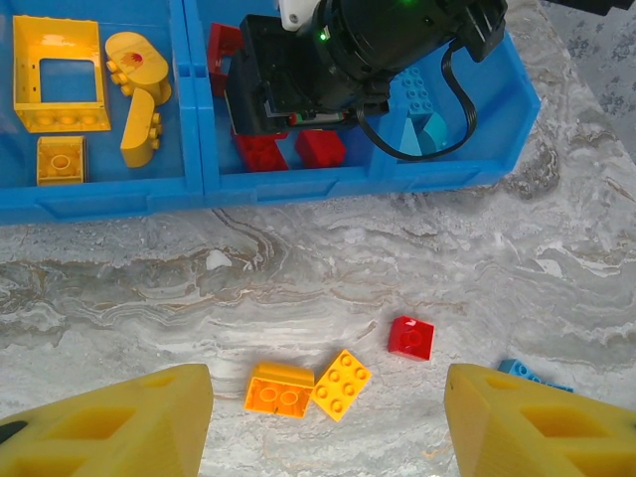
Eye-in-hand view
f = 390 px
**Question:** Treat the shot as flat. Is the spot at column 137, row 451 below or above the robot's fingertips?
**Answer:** below

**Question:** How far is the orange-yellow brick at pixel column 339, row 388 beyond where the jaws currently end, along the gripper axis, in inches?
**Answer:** 6.4 inches

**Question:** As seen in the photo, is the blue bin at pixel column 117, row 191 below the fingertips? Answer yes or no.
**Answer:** no

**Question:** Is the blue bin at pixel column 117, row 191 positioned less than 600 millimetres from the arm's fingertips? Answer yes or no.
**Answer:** yes

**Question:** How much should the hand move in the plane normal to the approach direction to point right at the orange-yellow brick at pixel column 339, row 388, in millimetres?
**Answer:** 10 millimetres right, then 170 millimetres down

